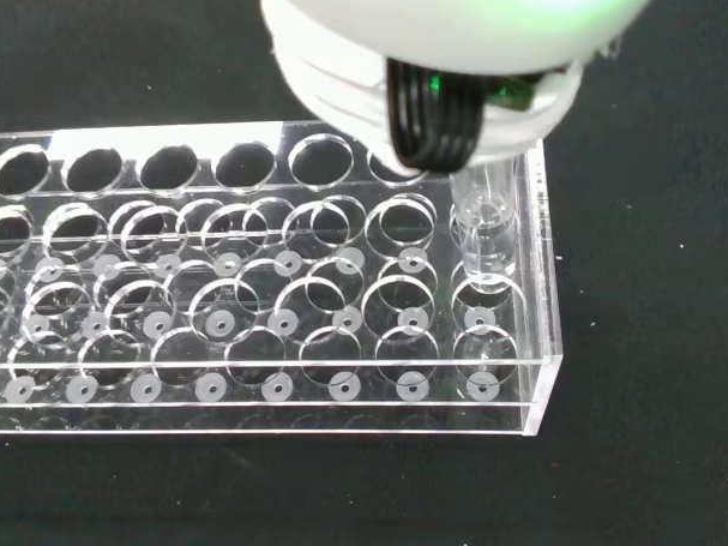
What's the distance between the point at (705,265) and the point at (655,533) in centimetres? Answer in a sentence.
From the point at (705,265) to the point at (655,533) it is 9.8 cm.
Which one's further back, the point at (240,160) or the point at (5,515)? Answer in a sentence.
Of the point at (240,160) and the point at (5,515), the one with the larger depth is the point at (240,160).
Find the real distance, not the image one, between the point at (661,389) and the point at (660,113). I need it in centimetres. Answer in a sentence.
As the crow flies, the point at (661,389) to the point at (660,113) is 11.8 cm.
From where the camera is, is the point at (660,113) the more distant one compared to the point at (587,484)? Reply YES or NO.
YES
